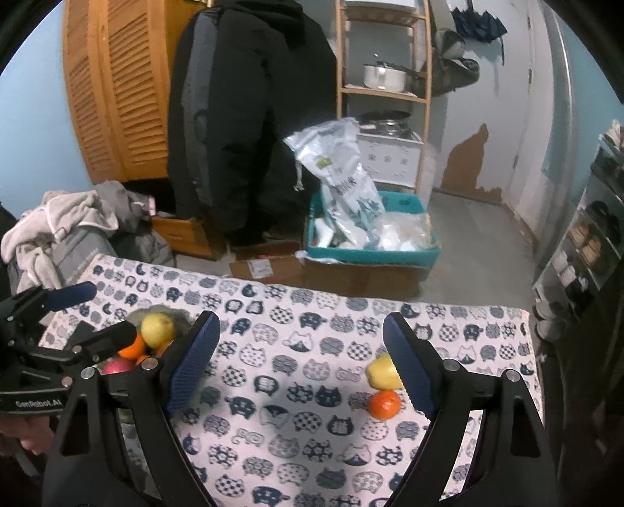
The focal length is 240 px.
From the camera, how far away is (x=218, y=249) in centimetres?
103.0

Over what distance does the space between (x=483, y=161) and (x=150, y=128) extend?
189.8cm

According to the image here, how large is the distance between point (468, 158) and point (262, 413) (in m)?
1.773

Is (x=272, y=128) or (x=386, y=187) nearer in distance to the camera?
(x=272, y=128)

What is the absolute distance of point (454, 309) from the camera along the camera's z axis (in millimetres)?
382

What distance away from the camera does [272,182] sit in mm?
693

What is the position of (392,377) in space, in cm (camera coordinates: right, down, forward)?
(12.8, 17.7, 29.0)

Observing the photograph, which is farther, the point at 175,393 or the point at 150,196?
the point at 150,196

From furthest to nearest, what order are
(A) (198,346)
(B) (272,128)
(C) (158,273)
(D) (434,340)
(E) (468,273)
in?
(E) (468,273) > (B) (272,128) > (C) (158,273) > (D) (434,340) > (A) (198,346)

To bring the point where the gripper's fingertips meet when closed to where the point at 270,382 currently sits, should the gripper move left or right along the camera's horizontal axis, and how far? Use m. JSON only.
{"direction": "left", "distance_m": 0.049}

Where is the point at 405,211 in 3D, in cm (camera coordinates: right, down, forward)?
(34.2, -13.6, 73.9)

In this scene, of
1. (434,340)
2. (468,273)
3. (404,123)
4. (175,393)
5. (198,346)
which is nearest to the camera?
(175,393)

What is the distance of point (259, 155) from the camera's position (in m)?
0.623

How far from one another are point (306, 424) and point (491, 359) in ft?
1.150

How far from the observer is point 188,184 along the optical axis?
683mm

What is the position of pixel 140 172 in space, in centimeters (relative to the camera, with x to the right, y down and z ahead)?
(-66.5, -33.1, 79.0)

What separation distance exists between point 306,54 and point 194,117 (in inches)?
16.02

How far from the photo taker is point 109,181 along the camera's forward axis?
76.0 centimetres

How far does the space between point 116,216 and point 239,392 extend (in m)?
0.808

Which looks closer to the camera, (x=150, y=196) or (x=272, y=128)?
(x=272, y=128)

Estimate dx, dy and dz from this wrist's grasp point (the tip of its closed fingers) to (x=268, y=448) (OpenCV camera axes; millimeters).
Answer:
(-48, 237, 123)

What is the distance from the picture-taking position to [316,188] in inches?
27.89

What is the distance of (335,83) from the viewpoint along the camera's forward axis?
67.9 centimetres

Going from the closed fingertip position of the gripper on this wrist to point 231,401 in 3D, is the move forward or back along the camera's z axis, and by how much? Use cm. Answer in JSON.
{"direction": "forward", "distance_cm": 16.7}

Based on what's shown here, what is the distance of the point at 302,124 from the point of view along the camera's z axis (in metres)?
0.584

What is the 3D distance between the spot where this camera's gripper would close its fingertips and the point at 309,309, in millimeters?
301

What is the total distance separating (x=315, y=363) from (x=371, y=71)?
0.827 m
